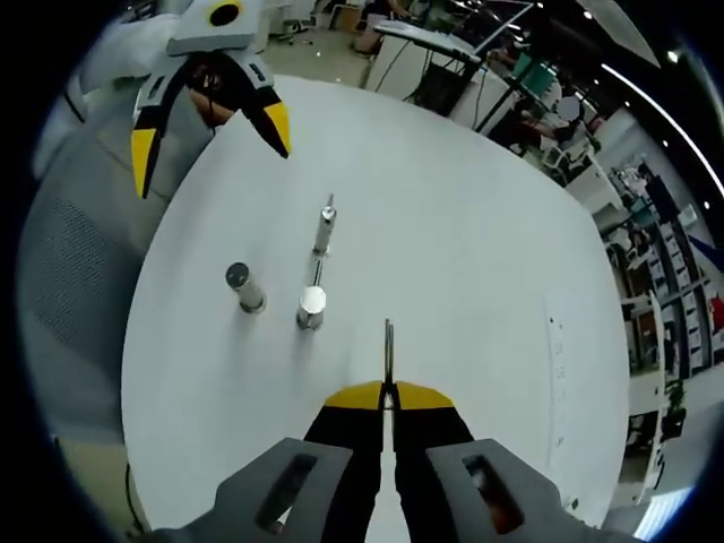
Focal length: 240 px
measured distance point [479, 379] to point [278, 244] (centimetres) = 26.9
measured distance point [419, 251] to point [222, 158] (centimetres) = 29.8
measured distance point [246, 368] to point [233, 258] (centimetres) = 10.9
